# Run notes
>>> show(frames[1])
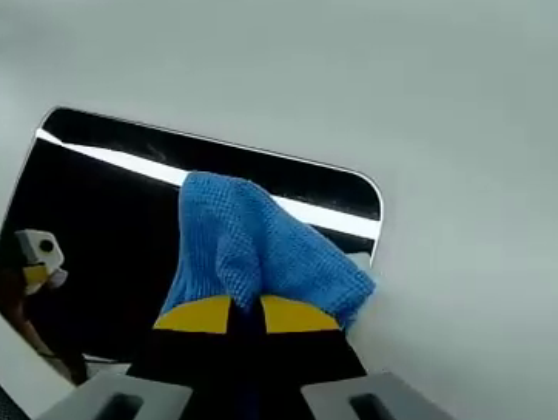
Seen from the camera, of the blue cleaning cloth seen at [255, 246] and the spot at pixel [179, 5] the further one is the spot at pixel [179, 5].
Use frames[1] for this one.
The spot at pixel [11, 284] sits 6.5 in from the camera.
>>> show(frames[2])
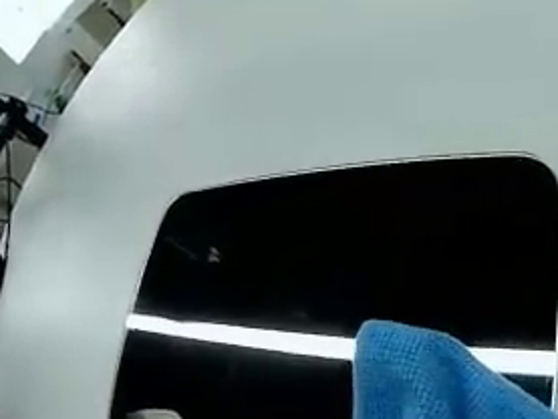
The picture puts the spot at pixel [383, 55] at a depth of 9.5 in.
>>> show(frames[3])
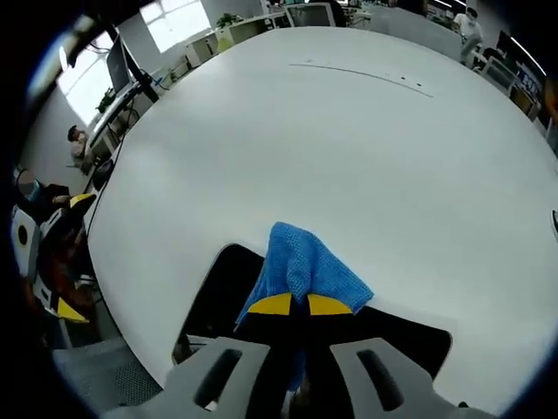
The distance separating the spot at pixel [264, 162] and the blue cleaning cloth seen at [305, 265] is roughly 5.0 in.
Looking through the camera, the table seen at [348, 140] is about 7.5 in away.
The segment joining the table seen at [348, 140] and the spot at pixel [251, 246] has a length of 6.1 in.
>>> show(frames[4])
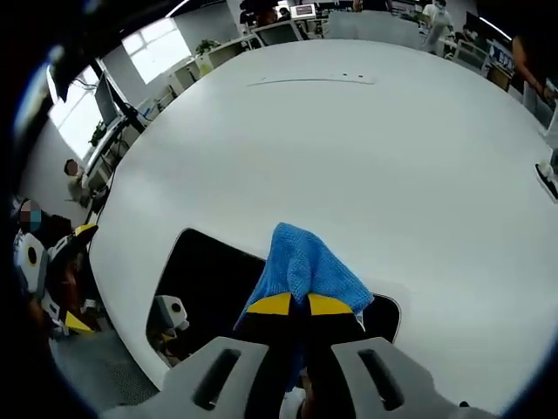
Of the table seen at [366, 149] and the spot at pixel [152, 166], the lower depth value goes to the table seen at [366, 149].
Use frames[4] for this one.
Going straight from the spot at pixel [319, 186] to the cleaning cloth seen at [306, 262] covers 3.4 in.
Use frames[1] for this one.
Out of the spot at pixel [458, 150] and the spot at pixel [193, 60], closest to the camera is the spot at pixel [458, 150].
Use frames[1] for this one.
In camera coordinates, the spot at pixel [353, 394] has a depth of 2.4 in.
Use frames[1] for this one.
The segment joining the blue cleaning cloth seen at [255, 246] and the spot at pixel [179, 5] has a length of 7.3 in.
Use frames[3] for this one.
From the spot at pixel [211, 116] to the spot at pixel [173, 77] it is 183.7 in.
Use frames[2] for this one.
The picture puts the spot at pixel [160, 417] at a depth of 7.7 in.
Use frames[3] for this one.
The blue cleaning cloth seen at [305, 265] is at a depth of 4.7 in.
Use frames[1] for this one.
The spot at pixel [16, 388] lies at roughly 5.9 in from the camera.
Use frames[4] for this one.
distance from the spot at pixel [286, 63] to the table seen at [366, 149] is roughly 16.7 in
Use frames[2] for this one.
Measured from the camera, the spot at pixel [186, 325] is 8.3 in away.
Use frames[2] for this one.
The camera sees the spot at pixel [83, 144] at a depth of 20.0 in.
